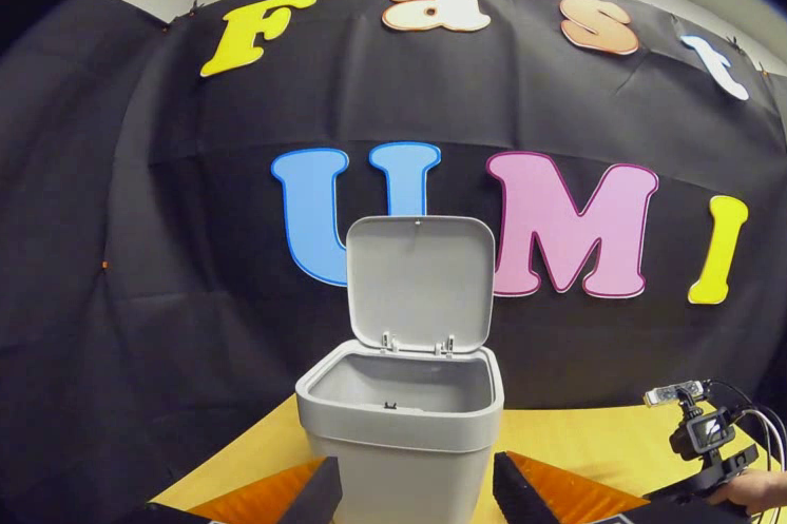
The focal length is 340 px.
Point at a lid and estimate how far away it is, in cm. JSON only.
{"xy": [421, 255], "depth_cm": 44.3}
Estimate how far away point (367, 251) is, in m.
0.45
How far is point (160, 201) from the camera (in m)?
0.62
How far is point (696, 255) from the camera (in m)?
0.57
